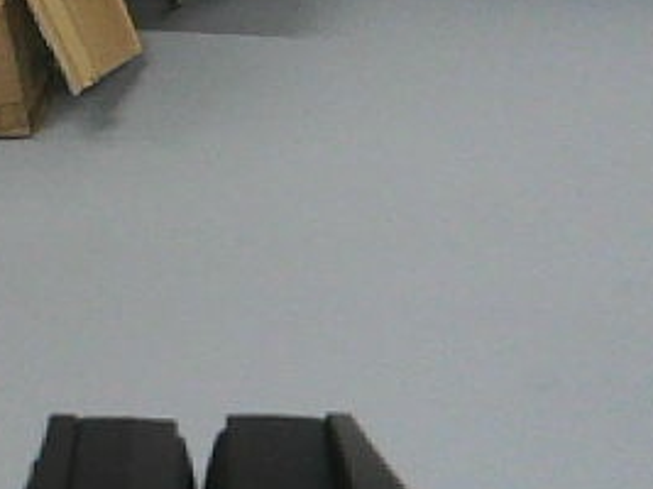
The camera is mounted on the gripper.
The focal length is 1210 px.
Prompt: From where this photo was taken, how far away is the point at (275, 81)?
a: 88 cm b: 187 cm
Response: b: 187 cm

Prompt: Say the depth of the point at (421, 482).
a: 30 cm b: 124 cm c: 48 cm d: 77 cm
Response: b: 124 cm

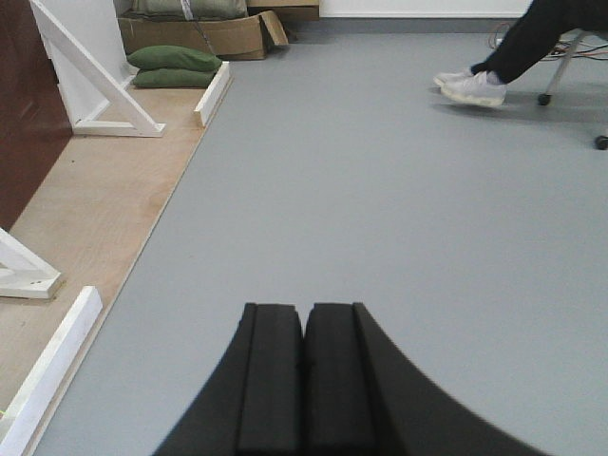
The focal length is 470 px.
Prompt: From where this photo was taken, how far away is the point at (368, 275)?
a: 71 cm b: 138 cm c: 37 cm
Response: b: 138 cm

Prompt: Say the depth of the point at (215, 379).
a: 17 cm b: 25 cm c: 8 cm d: 11 cm
Response: d: 11 cm

